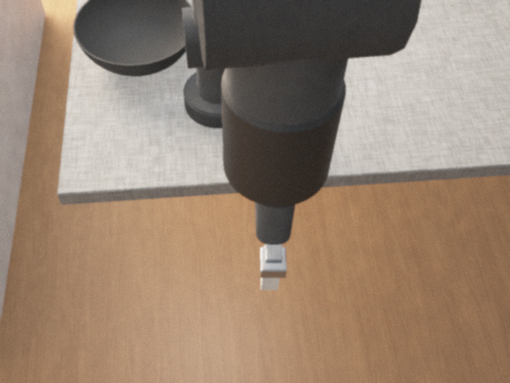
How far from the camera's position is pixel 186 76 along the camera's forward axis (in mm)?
999

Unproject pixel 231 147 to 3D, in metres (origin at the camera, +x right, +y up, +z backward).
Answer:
(-0.014, 0.025, -0.345)

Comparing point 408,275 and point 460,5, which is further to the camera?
point 408,275

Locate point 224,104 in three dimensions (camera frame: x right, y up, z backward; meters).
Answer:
(-0.017, 0.047, -0.328)

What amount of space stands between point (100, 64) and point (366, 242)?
976mm

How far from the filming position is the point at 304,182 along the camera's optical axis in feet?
1.160

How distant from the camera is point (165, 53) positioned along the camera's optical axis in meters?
1.022

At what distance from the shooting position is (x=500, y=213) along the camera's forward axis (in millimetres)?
1732

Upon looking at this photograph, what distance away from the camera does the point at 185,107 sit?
947mm

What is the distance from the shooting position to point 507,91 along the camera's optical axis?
1002 millimetres

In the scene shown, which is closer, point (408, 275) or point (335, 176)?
point (335, 176)

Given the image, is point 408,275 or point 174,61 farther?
point 408,275

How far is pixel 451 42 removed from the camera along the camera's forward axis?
3.497 feet

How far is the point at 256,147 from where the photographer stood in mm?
326

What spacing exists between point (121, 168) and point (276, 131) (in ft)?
2.014

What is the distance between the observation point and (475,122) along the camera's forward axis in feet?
3.153

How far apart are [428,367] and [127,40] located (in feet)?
3.408

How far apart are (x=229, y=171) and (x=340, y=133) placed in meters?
0.597

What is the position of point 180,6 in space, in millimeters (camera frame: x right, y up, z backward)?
(-127, 314, -1021)

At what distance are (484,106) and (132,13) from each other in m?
0.617

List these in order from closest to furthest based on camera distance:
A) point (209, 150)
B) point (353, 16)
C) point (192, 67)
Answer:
point (353, 16)
point (192, 67)
point (209, 150)

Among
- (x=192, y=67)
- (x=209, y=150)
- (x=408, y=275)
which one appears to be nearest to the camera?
(x=192, y=67)

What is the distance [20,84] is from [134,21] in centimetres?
89.9
